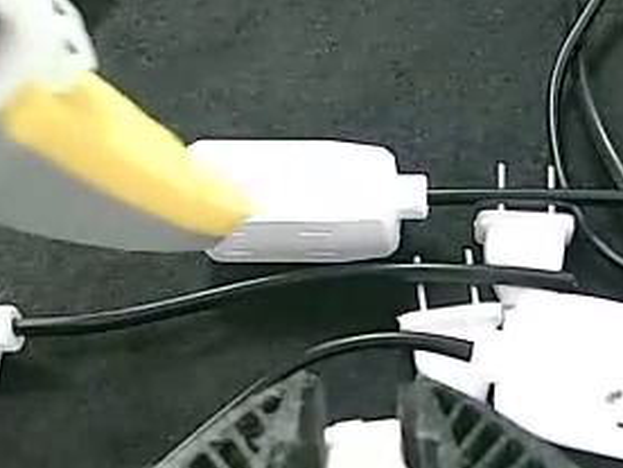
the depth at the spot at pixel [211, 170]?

196 millimetres

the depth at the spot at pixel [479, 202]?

246 millimetres

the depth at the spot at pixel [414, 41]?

283 millimetres

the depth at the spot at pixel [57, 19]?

159 millimetres

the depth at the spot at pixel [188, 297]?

250 millimetres

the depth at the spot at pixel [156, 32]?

296 millimetres

